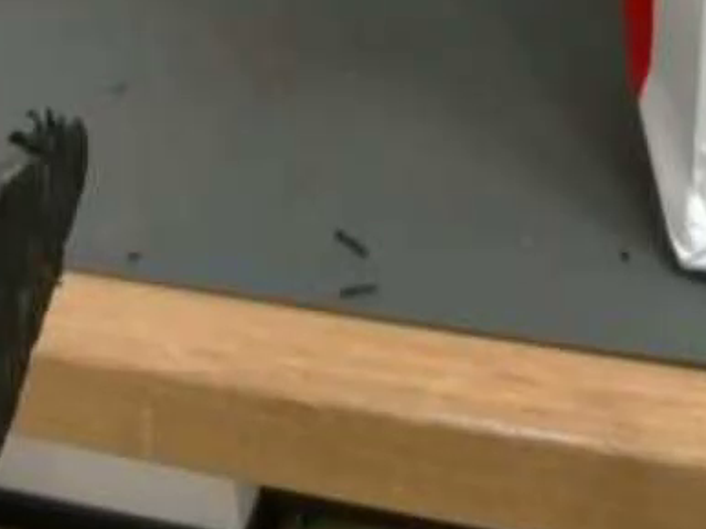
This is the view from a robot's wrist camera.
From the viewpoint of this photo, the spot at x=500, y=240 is 0.267m away.
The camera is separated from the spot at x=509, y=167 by 0.302m.
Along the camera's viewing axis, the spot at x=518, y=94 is 0.345m out.
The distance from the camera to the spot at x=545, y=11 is 0.411m.
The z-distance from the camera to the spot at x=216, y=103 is 0.359m.
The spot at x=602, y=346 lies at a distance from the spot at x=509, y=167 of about 0.085m.
